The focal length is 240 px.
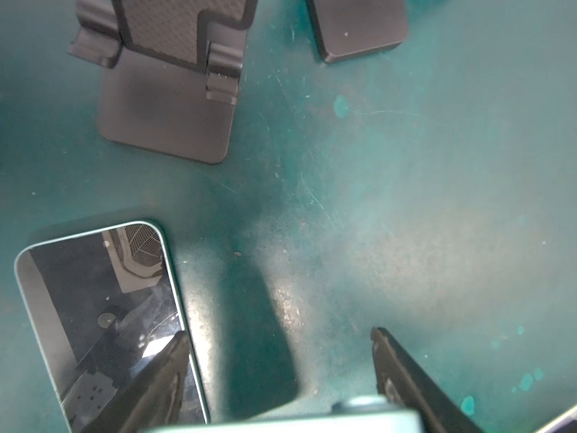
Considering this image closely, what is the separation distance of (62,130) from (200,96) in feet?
0.26

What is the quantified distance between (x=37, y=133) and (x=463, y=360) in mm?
359

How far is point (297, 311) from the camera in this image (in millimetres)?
180

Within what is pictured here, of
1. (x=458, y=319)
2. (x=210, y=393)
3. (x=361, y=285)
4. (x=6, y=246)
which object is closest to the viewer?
(x=6, y=246)

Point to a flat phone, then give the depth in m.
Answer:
[102,318], 0.137 m

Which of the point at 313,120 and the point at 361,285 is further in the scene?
the point at 361,285

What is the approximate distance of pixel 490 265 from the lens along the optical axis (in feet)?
0.78

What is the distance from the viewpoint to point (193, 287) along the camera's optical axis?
6.14 inches

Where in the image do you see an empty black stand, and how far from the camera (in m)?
(167, 94), 0.136 m

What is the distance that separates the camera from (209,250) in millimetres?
157

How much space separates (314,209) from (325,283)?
5.4 cm

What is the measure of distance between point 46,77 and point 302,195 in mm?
161

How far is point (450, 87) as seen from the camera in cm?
20.6

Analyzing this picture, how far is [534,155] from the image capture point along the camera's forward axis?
0.796ft

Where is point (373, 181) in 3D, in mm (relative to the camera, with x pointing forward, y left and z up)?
(191, -65, 26)

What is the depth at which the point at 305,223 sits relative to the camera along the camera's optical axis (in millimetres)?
176

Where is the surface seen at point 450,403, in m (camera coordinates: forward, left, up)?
(0.064, -0.040, -0.043)

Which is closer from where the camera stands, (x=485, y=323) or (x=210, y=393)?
(x=210, y=393)

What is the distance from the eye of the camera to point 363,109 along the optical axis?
7.20 inches
